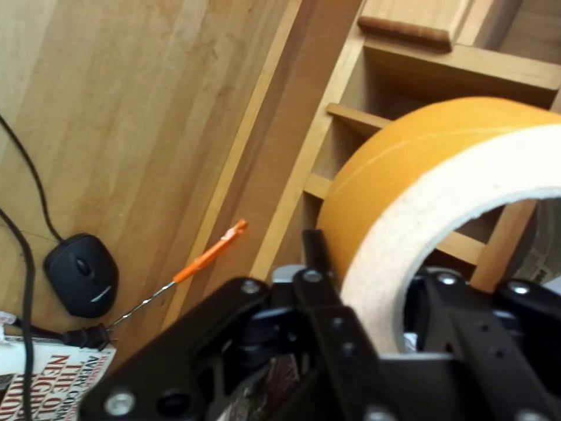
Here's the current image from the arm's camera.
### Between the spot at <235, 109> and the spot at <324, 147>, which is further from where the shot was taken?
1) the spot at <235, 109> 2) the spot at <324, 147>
1

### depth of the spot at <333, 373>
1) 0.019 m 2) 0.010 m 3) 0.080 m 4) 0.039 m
3

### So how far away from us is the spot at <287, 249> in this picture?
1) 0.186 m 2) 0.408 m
2

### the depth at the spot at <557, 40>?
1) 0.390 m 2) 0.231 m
1

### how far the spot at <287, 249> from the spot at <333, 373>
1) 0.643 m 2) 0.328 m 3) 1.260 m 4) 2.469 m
2

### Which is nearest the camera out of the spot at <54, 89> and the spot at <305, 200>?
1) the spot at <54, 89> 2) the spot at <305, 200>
1

